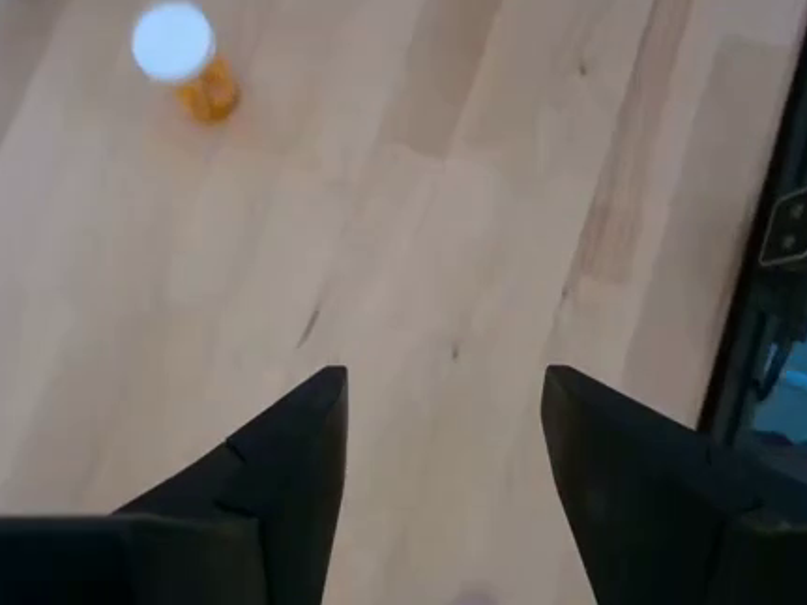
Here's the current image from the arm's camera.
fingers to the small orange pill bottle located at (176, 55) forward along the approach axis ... 26.1 cm.
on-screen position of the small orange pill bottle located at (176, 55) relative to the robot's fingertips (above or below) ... Above.
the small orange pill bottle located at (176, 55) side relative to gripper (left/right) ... Left.
